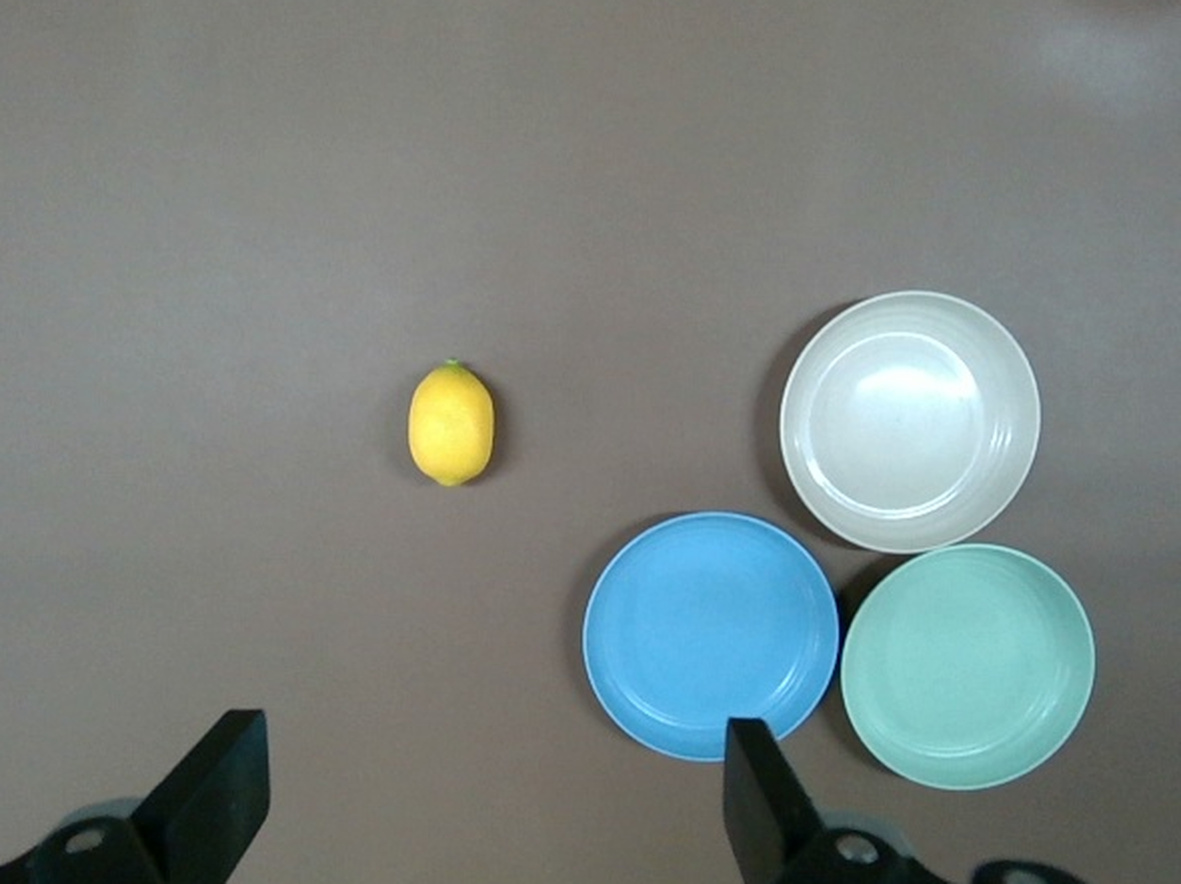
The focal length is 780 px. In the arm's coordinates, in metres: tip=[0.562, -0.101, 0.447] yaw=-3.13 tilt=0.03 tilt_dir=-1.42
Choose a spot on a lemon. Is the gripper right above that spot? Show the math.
Lemon: pixel (453, 419)
Where the gripper would land: (537, 509)
Offset right in the picture ~ -0.057 m
Offset up in the picture ~ 0.073 m
Picture right, in the arm's axes = (cos(yaw), sin(yaw)) = (cos(-3.13), sin(-3.13)) = (-1.000, -0.012)
Picture up, in the arm's axes = (-sin(yaw), cos(yaw)) = (0.012, -1.000)
Move = offset right * picture right + offset up * picture up = -0.057 * (-1.000, -0.012) + 0.073 * (0.012, -1.000) = (0.058, -0.072) m
Target = tip + move = (0.562, -0.101) + (0.058, -0.072) = (0.620, -0.173) m
Distance to move = sqrt(0.058**2 + (-0.072)**2) = 0.092 m
Lined up (within 0.02 m)? 0.092 >= 0.02, so no
